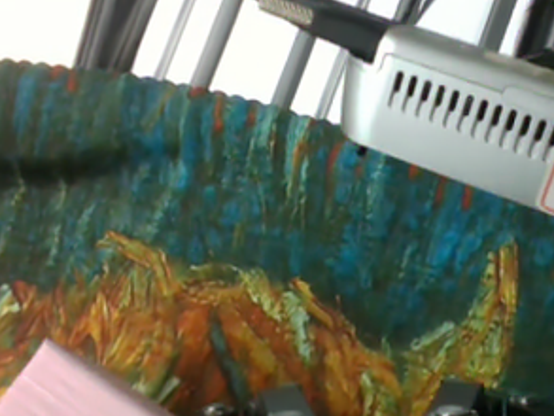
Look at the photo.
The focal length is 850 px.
- Of the surface at (188, 222) and the surface at (511, 87), which lies nearer to the camera?
- The surface at (511, 87)
- Depth to the surface at (454, 93), please.
- 16.8 centimeters
- Estimate depth: the surface at (91, 205).
- 39.9 centimeters
- Depth reading at the surface at (84, 33)?
- 39.0 centimeters
- What depth does the camera see the surface at (398, 4) at?
- 37.0 centimeters
